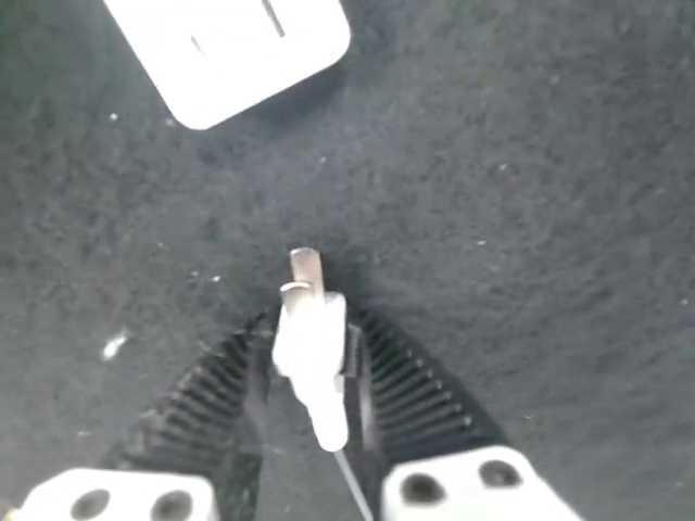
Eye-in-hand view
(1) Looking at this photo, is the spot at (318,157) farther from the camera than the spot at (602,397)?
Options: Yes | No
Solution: No
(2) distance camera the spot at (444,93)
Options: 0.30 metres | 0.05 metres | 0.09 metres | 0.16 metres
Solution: 0.09 metres
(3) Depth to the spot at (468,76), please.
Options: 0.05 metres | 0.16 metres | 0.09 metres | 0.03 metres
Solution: 0.09 metres
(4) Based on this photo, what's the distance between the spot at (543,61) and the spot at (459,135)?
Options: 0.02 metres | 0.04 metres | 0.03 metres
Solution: 0.02 metres
